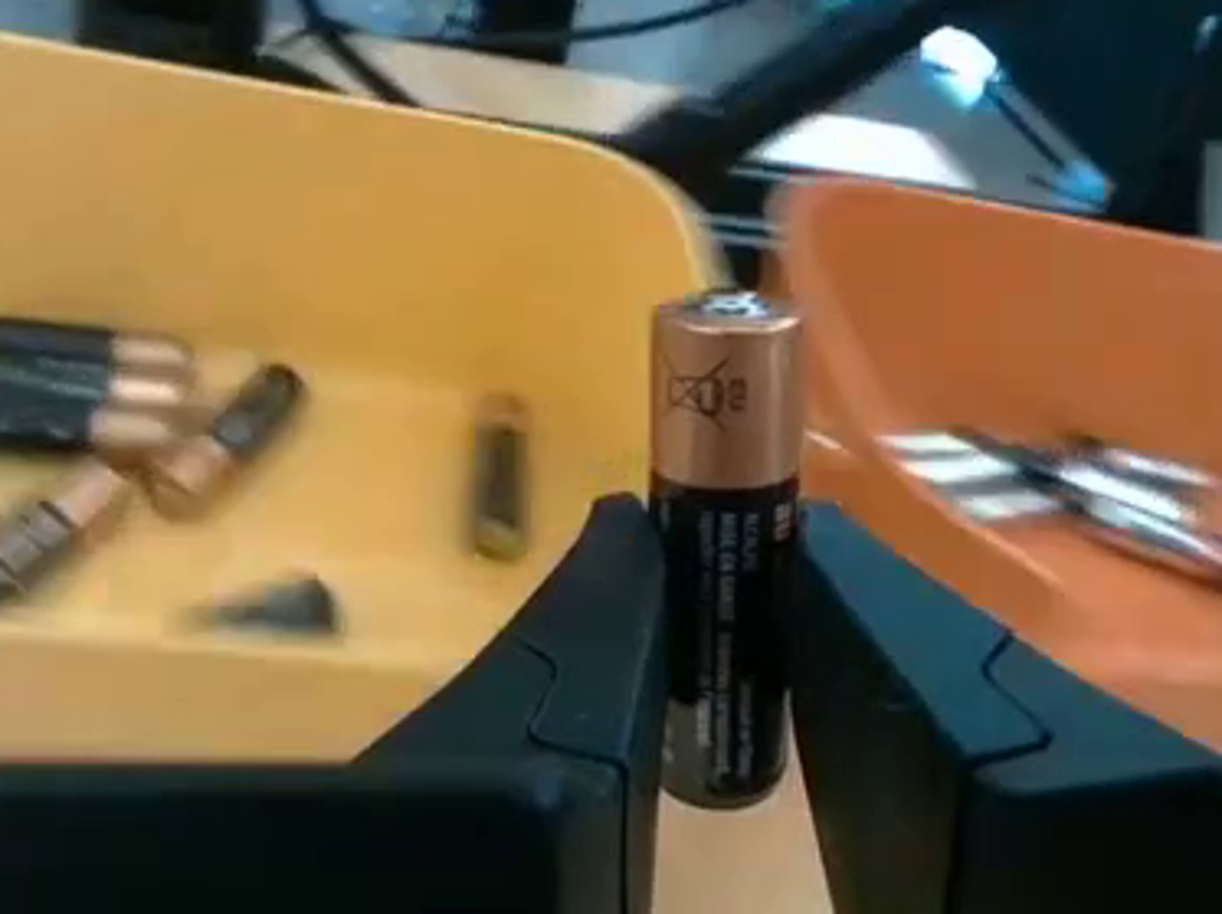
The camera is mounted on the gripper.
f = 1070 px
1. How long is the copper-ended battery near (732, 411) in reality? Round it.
close to 5 cm
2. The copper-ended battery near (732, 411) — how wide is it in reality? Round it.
It's about 1 cm across.
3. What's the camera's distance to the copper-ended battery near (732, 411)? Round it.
The copper-ended battery near (732, 411) sits about 9 cm away.
